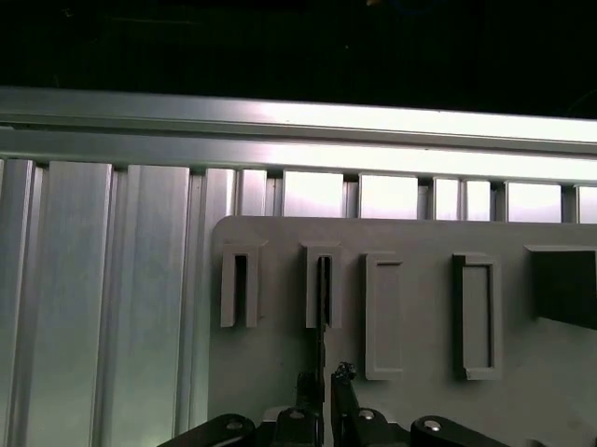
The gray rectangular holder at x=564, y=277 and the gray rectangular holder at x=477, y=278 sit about 37 mm from each other.
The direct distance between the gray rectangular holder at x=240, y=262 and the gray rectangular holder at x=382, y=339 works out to 75 mm.
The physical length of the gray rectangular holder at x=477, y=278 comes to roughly 59 mm.
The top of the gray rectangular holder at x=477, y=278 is 19 mm above the tabletop.
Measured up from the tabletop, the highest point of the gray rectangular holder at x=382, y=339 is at 18 mm.
